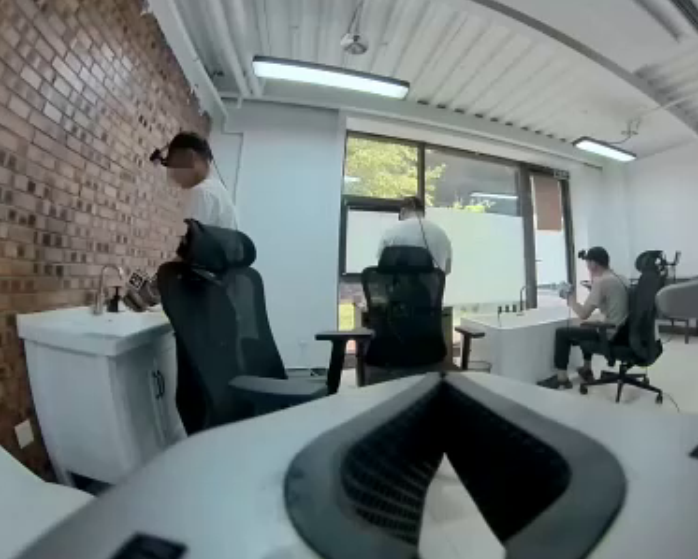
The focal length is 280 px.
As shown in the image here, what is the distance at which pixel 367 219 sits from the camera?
9.828ft

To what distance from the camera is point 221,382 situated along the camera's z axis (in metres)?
0.885

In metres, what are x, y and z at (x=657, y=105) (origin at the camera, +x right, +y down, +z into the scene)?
(3.094, -1.731, 1.397)

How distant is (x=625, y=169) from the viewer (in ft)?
8.684

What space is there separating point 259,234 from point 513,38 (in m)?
2.903

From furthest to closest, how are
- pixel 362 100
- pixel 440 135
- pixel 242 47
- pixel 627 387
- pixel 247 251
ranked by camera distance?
pixel 440 135
pixel 362 100
pixel 242 47
pixel 627 387
pixel 247 251

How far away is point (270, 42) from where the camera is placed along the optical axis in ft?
6.844

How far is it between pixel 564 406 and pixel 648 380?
2608 mm

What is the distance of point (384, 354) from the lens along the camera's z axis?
5.214 feet

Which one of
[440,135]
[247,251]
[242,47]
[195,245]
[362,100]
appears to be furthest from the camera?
[440,135]

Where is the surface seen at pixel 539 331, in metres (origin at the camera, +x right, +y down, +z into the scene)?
(1.593, 0.520, 2.076)

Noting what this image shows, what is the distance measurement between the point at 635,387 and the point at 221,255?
2806 mm

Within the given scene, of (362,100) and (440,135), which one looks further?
(440,135)

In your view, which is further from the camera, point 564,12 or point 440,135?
point 440,135

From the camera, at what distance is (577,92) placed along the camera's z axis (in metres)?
1.832

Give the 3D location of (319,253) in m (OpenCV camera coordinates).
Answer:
(-0.297, -0.252, 2.838)

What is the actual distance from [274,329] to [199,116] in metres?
2.031

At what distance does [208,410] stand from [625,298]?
2427 millimetres

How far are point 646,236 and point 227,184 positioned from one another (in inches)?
207.09

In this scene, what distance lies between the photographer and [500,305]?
323.0 cm

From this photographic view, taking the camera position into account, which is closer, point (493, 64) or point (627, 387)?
point (627, 387)

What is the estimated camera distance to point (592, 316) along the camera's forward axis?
1.704 meters

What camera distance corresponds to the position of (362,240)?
118.24 inches
